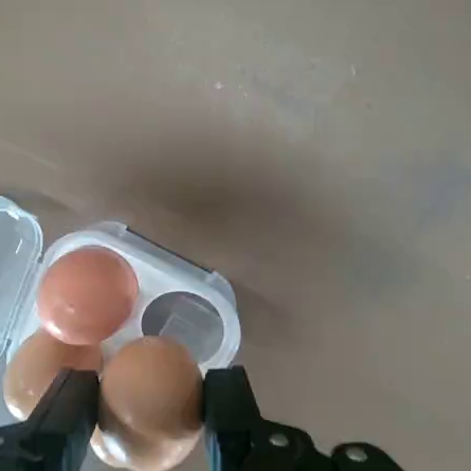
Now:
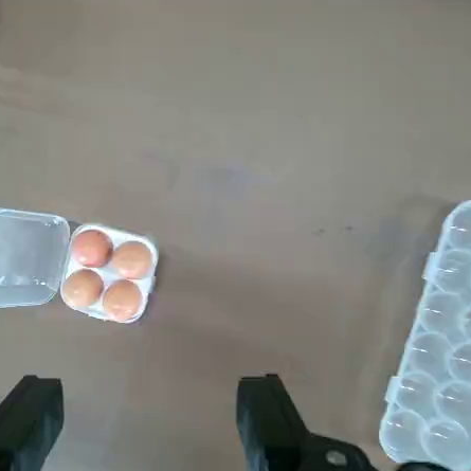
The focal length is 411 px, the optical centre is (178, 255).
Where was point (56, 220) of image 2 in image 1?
[13, 212]
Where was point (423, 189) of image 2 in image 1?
out of view
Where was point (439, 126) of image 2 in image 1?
out of view
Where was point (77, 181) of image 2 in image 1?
[83, 114]
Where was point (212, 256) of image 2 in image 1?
[343, 342]
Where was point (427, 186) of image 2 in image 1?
out of view
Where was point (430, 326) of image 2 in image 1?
out of view
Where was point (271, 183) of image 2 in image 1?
out of view
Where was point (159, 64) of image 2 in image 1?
out of view
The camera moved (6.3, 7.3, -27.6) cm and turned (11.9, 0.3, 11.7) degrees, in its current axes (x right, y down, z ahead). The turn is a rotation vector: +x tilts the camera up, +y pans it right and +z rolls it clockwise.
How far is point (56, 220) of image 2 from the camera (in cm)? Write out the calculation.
In image 1: (13, 212)
Lens distortion: small
Corrected for the turn = (13, 212) rotated by (-11.9, -0.3, -11.7) degrees = (13, 332)
Disparity in y = 332 - 220 = 112 px
Pixels from centre = 332 - 255 = 77 px
Depth = (focal length · move down - pixels from centre · move ahead) / disparity = (411 · 7.3 - 77 · (-27.6)) / 112 = (3000.3 - (-2125.2)) / 112 = 5125.5 / 112 = 45.8 cm
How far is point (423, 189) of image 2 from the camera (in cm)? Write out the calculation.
In image 1: out of view, so can't triangulate
Depth ≈ 45.8 cm
